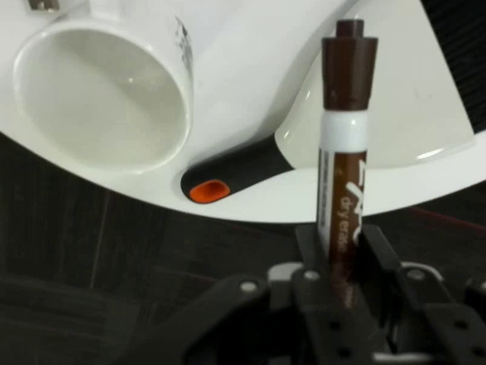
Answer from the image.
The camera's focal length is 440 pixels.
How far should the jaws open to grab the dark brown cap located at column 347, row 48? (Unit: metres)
About 0.017 metres.
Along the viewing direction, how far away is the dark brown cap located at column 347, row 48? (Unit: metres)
Close to 0.147 metres.
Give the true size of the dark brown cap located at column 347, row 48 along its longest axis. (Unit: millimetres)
close to 30 millimetres
